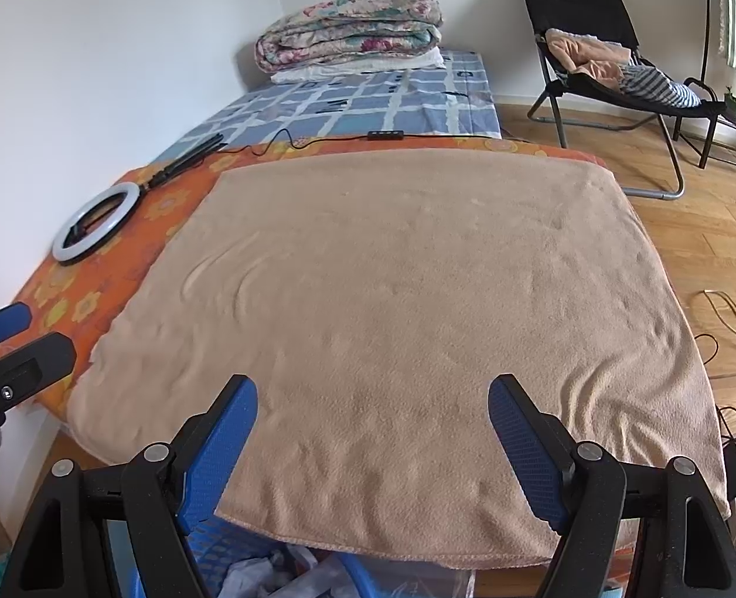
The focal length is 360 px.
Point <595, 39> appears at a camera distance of 0.89m.
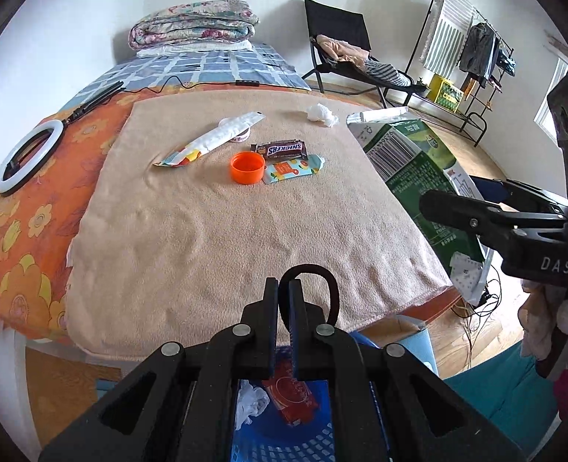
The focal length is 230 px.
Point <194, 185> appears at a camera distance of 0.27m.
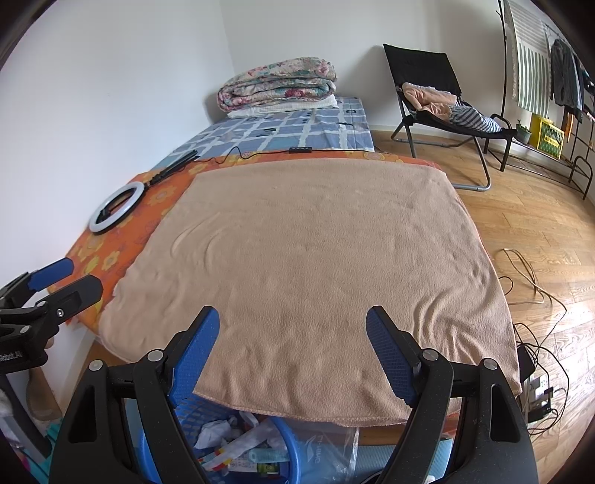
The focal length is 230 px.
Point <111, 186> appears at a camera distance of 0.68m.
